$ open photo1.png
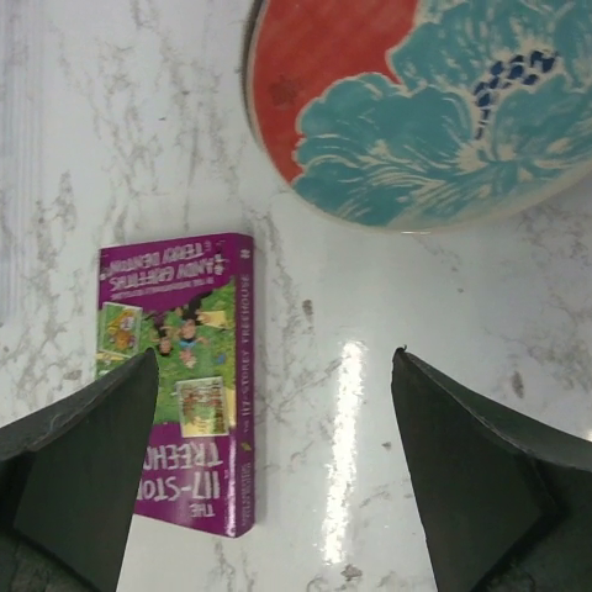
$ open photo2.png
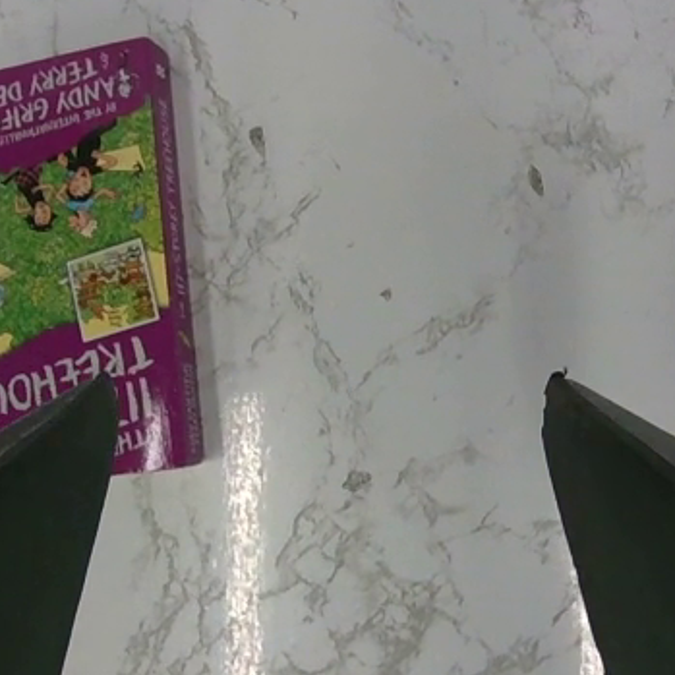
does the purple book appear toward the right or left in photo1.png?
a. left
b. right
a
